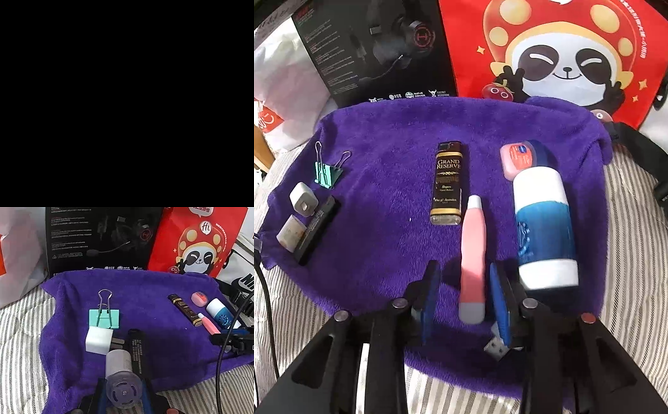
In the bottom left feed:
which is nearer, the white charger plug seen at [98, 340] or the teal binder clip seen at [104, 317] white charger plug
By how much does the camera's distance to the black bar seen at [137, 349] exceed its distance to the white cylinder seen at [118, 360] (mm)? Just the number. 41
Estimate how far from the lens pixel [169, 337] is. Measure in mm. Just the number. 229
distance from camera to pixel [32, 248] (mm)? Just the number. 213
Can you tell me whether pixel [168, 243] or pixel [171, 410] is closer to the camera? pixel [171, 410]
